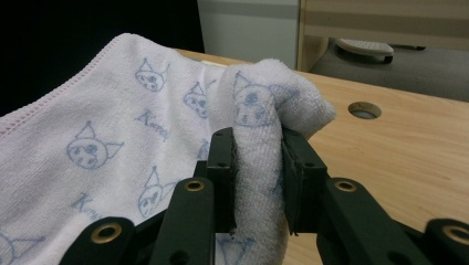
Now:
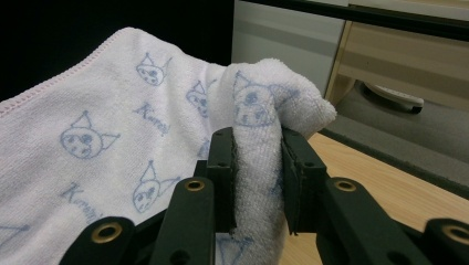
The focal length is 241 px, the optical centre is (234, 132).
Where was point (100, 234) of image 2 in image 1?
on the gripper
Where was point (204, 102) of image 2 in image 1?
moved
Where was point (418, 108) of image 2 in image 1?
[390, 58]
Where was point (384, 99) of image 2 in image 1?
[357, 56]
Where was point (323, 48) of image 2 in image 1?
[285, 12]
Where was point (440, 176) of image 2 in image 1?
hidden
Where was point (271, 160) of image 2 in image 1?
moved
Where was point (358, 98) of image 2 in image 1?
[333, 59]
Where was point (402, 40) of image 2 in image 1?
out of view
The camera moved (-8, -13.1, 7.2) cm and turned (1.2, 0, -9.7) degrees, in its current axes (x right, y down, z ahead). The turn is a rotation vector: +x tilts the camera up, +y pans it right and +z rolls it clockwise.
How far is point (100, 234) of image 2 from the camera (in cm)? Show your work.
In image 1: it moves with the camera, so can't triangulate
Estimated depth ≈ 5.5 cm
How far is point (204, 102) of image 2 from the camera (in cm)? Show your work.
In image 1: it moved, so can't triangulate
Estimated depth ≈ 14.2 cm
